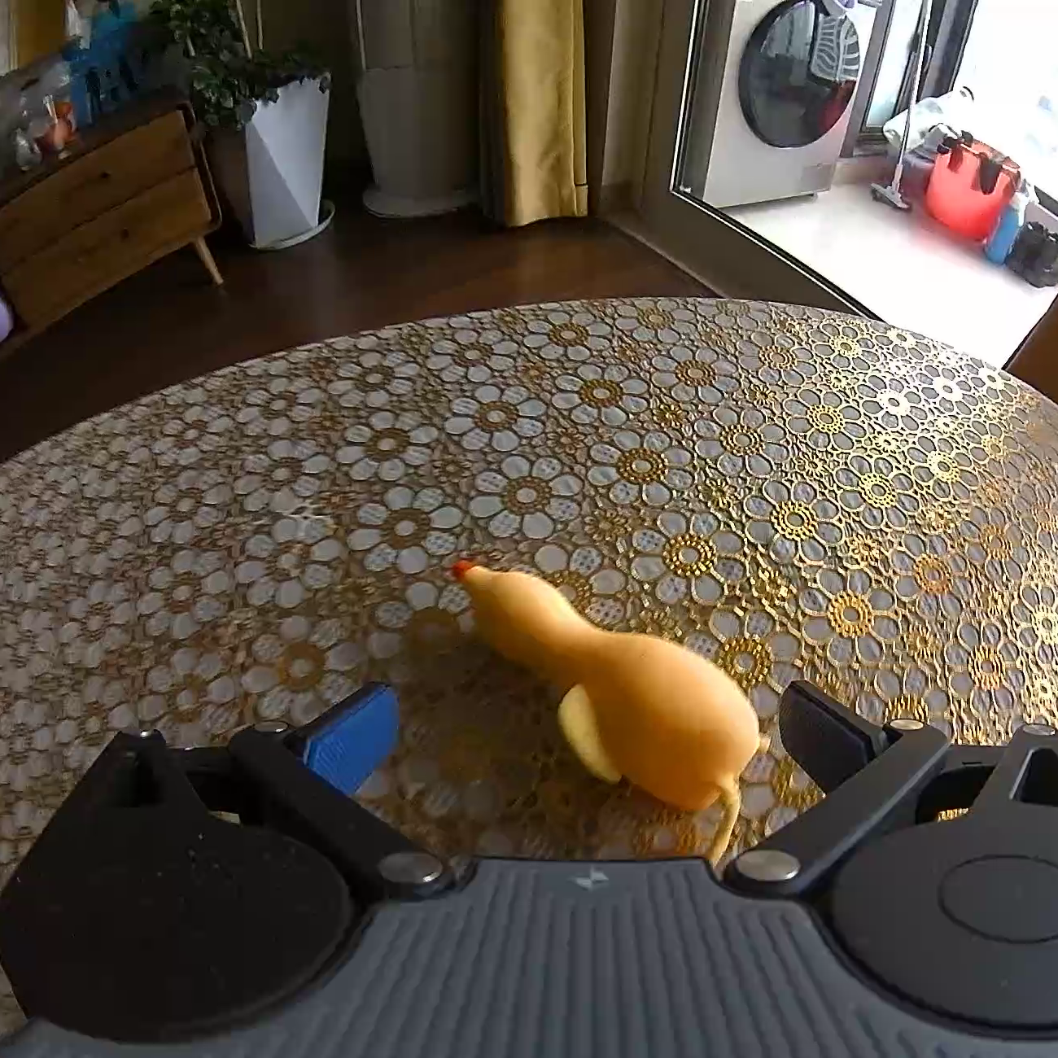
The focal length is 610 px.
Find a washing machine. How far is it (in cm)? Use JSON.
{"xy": [792, 90], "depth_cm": 120.1}
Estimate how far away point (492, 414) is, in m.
0.267
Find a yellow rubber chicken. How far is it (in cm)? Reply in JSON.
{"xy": [637, 684], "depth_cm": 16.9}
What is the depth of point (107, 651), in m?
0.191
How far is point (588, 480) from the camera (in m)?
0.250
